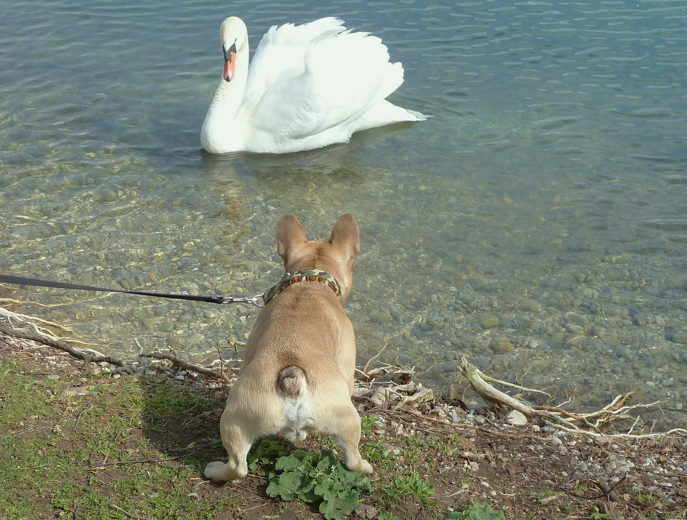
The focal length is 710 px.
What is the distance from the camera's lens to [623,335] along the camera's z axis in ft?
17.5

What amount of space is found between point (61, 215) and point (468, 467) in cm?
491

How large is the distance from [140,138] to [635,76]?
6397 millimetres

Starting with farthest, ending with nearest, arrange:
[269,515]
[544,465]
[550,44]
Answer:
[550,44], [544,465], [269,515]

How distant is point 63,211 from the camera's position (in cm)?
689

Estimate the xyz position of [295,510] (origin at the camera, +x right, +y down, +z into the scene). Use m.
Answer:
(-0.21, 1.09, 3.09)

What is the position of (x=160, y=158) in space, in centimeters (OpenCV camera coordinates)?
(-208, -115, 804)

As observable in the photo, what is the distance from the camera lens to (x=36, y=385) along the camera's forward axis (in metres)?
3.91

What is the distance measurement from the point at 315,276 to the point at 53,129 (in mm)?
6185

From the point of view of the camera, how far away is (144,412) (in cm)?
375

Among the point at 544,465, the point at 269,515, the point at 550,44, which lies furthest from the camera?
the point at 550,44

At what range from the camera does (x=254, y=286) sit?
592 centimetres

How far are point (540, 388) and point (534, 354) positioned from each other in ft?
1.13

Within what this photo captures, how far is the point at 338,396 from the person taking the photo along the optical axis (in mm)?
2974

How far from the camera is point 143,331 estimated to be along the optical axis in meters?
5.41

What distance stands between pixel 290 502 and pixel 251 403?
540 mm

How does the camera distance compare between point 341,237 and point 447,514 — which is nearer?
point 447,514

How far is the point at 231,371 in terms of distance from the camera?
14.3 feet

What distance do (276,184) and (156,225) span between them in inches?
58.8

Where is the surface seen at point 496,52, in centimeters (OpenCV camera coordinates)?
(216, -292, 1007)

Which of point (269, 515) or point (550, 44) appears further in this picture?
point (550, 44)

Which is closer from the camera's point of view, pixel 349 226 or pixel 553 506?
pixel 553 506

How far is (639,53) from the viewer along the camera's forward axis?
990 centimetres
